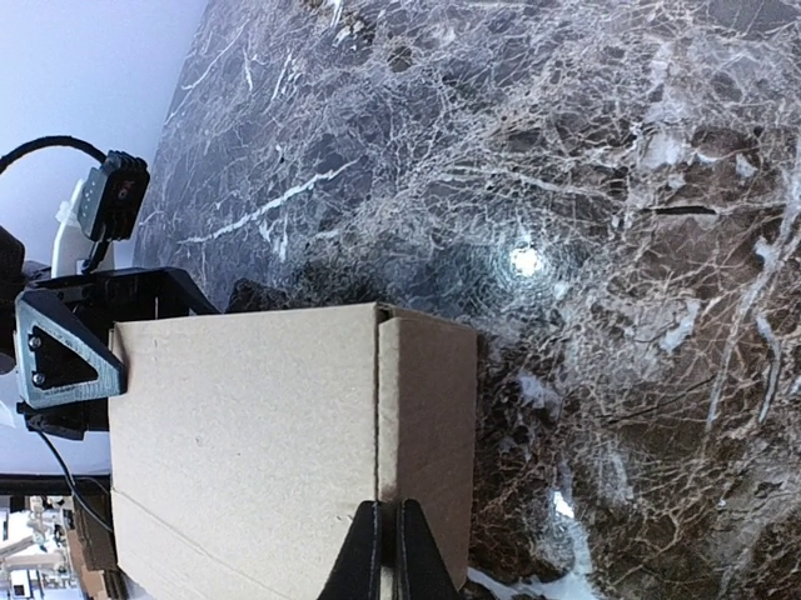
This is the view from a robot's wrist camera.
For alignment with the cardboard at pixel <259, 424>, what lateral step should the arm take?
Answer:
Left 3.9 centimetres.
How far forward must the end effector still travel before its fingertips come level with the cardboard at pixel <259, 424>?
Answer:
Approx. 3.1 centimetres.
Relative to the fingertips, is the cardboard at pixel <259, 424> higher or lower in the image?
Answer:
Higher.
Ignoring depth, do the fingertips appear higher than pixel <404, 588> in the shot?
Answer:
Yes.
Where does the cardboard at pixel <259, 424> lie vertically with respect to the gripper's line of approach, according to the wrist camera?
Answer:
Up 0.2 centimetres.
